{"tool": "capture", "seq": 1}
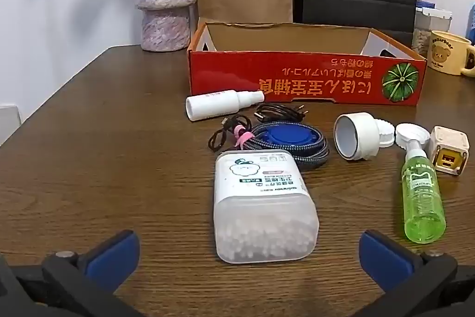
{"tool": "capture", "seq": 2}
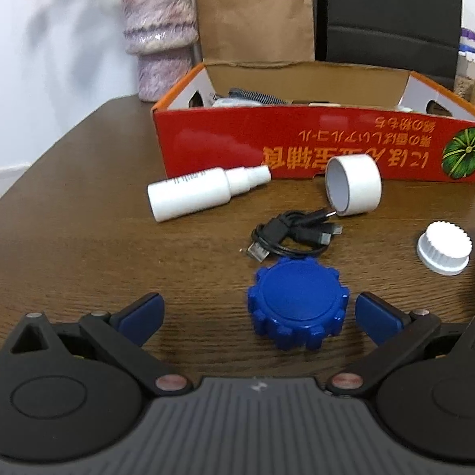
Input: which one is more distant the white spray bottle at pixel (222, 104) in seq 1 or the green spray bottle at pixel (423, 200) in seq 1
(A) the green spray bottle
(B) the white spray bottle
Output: (B) the white spray bottle
